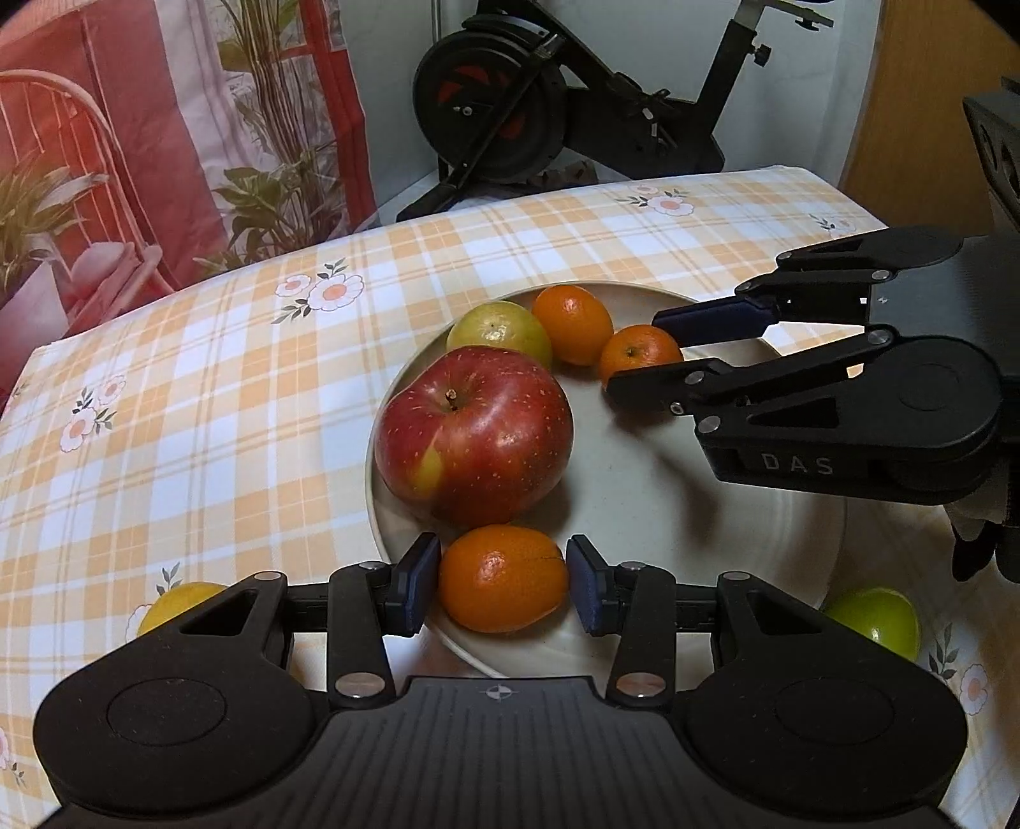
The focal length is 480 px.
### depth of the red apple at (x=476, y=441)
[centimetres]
14.2 centimetres

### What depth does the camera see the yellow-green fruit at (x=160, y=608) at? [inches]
4.7 inches

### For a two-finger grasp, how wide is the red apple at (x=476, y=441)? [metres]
0.063 metres

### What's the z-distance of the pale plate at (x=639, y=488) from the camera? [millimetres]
192 millimetres

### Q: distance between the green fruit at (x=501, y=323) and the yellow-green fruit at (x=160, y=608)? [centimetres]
16.8 centimetres

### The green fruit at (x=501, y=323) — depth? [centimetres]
19.1 centimetres

